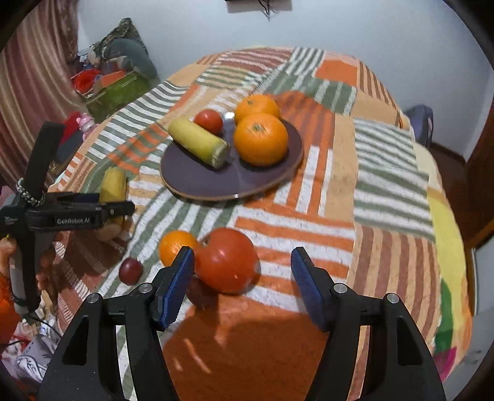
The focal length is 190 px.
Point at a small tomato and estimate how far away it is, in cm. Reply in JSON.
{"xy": [209, 121], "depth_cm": 25.6}
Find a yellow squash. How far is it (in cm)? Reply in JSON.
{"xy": [198, 142], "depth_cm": 22.7}
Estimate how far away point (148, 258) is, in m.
0.165
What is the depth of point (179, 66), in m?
1.168
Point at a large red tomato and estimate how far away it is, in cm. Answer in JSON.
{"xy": [227, 261], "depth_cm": 12.0}
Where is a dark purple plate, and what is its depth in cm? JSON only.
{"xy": [198, 179], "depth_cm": 22.5}
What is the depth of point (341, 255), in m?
0.145
